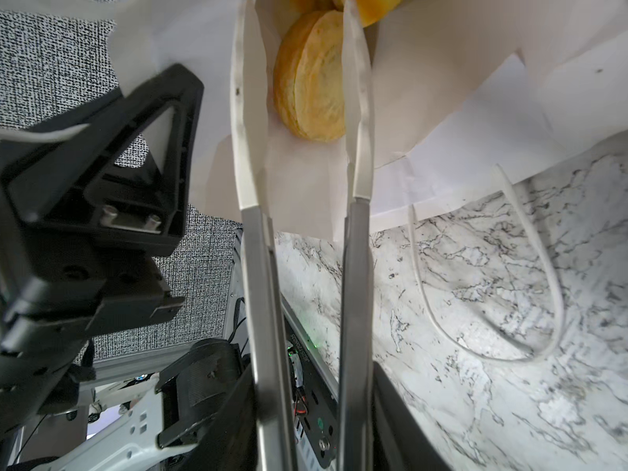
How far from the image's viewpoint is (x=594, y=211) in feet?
0.404

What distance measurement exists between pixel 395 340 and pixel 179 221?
0.185m

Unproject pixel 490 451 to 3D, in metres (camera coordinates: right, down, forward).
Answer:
(0.108, 0.123, 0.164)

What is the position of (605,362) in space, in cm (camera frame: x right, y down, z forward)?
(13.4, 5.4, 12.2)

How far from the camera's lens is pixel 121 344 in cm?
56.9

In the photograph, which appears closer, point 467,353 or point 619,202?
point 619,202

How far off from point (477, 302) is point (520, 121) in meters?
0.104

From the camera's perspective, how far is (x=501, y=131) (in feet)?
0.507

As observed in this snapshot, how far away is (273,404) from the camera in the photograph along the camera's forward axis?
7.4cm

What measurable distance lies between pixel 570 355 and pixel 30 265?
0.239 meters

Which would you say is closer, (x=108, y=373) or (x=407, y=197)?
(x=407, y=197)

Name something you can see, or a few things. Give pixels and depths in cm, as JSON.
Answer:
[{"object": "round bun", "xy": [314, 81], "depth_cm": 16.0}]

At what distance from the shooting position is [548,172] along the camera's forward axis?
0.450ft

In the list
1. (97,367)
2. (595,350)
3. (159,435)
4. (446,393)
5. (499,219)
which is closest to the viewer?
(595,350)

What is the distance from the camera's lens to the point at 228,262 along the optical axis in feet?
1.983

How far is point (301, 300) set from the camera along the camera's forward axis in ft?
1.160

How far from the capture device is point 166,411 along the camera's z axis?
275 mm

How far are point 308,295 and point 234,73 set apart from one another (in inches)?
11.03
